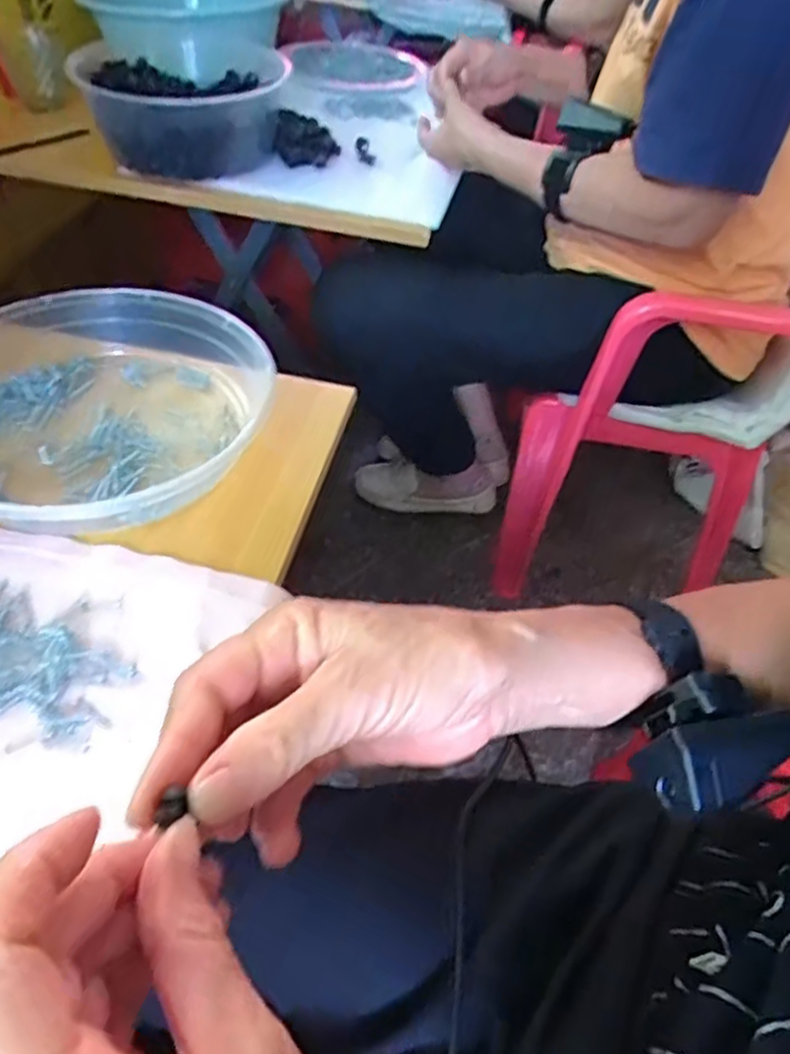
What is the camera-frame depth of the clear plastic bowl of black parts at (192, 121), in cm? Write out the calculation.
Edge pixels: (66, 73), (291, 70)
Physical span across the view: about 25.7 cm
Span in the image = sqrt((291 - 66)^2 + (73 - 70)^2) = 225 px
Focal length: about 690 px
Distance = focal length * physical span / span in the image = 690 * 25.7 / 225 = 78.8 cm
